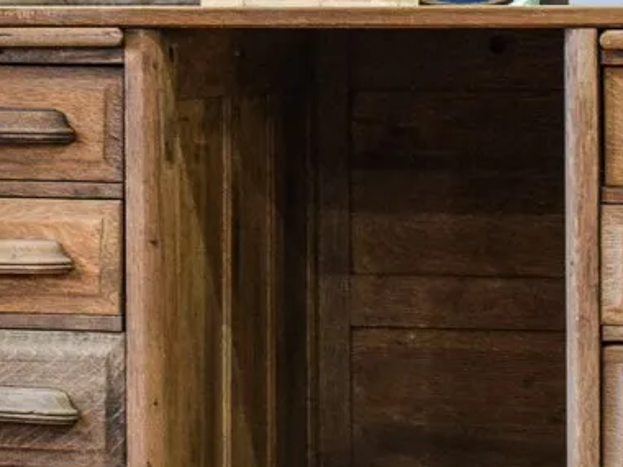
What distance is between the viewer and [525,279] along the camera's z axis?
3.04 meters

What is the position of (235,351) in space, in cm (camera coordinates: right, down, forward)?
(-10, 15, 288)

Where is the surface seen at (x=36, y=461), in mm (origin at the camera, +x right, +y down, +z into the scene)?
(-319, 265, 2667)

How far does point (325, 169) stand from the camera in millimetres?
3082

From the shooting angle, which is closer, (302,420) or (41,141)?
(41,141)

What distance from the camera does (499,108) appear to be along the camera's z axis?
9.95 ft

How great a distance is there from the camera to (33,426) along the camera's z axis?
266 cm

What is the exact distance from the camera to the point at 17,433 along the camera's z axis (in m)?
2.67

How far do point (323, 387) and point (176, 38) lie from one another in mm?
658

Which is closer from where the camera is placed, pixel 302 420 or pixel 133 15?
pixel 133 15

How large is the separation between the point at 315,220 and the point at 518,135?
0.30m

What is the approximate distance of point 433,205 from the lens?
306 cm

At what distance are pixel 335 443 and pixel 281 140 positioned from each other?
0.44 metres

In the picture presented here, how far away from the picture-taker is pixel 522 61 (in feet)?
9.96

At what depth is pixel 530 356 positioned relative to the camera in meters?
3.06

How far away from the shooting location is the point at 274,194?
2990 millimetres

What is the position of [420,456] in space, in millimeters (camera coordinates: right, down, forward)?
(150, 307, 3118)

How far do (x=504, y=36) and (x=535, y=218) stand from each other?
0.25 m

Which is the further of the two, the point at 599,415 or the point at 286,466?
the point at 286,466

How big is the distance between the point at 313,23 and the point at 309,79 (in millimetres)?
535

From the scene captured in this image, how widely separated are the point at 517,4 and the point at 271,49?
17.6 inches
